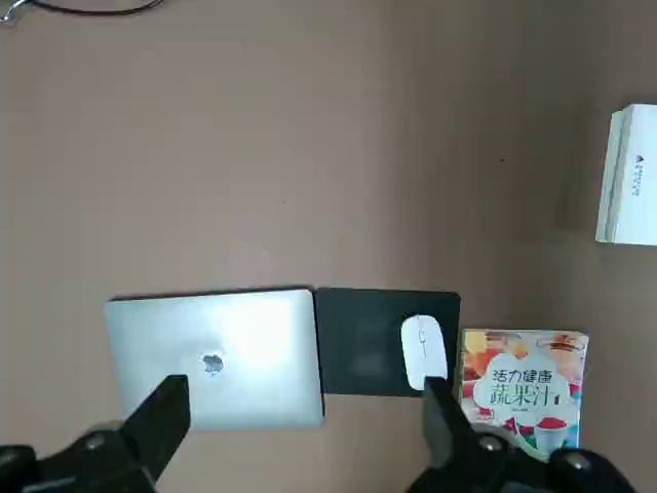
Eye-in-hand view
> Distance, please: fingertips to the silver-grey laptop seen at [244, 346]. Report lengths in centimetres.
44.5 cm
